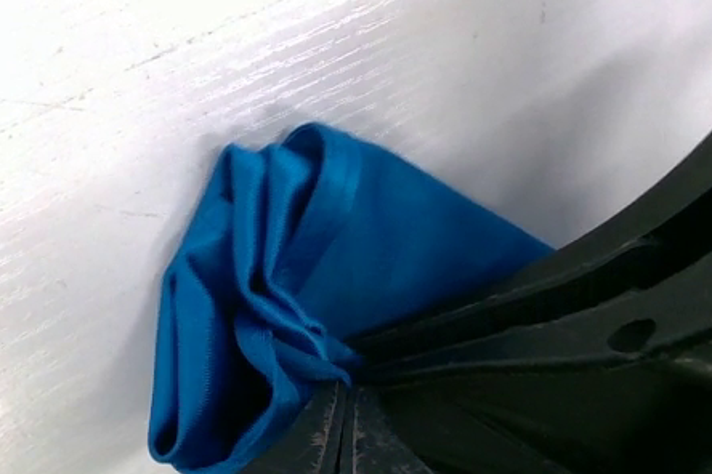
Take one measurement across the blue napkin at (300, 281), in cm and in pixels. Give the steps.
Physical size ≈ 5.7 cm
Edge pixels: (217, 164), (357, 361)
Size in the image = sqrt((357 - 217)^2 + (361 - 164)^2) = 242 px
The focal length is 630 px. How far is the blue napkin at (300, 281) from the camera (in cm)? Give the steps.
Depth = focal length * physical size / size in the image = 630 * 5.7 / 242 = 14.8 cm
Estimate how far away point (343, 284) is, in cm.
15.9
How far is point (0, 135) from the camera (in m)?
0.12
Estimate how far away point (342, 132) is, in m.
0.15
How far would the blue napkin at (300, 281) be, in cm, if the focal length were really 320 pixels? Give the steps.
Depth = focal length * physical size / size in the image = 320 * 5.7 / 242 = 7.5 cm
